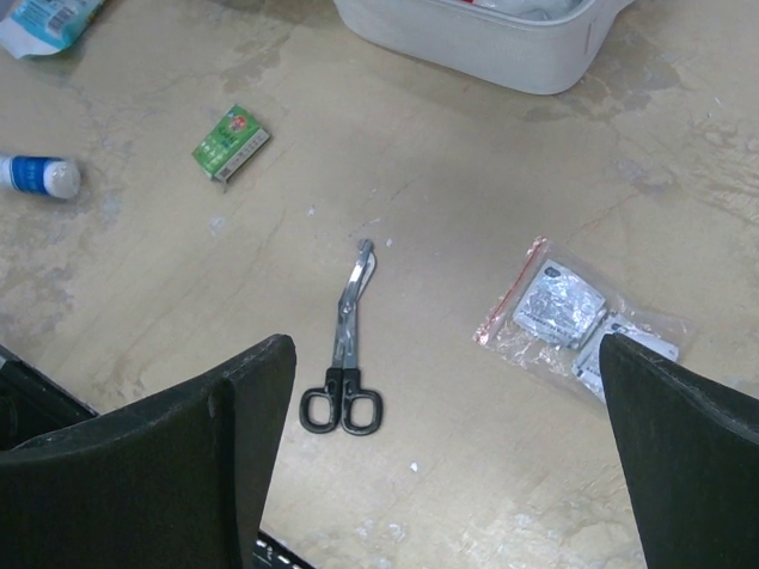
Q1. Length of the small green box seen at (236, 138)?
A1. 5.8 cm

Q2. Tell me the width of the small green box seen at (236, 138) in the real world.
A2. 3.6 cm

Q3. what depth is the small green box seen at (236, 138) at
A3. 41.7 cm

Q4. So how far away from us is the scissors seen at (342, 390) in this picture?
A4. 38.2 cm

